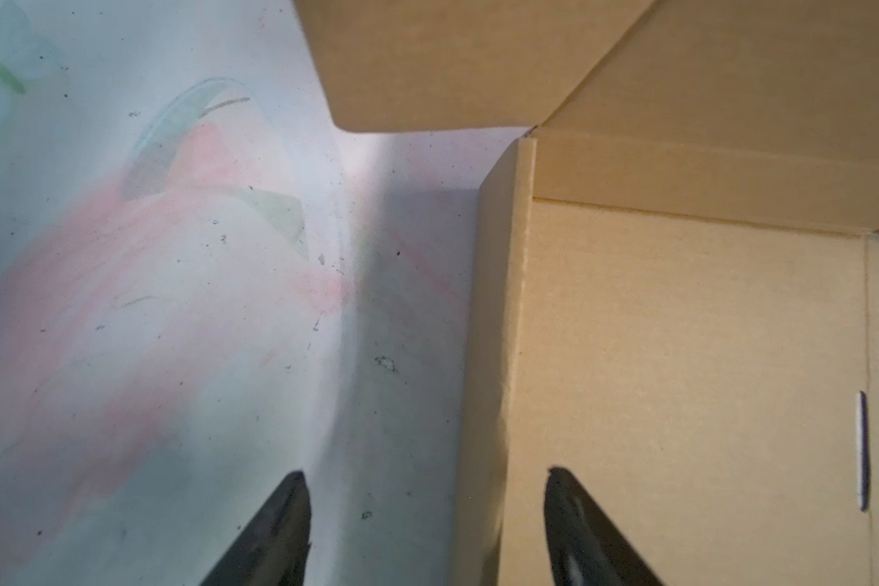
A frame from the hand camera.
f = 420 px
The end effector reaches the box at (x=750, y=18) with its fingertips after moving 4.7 cm to the right, 8.8 cm up and 0.4 cm forward.
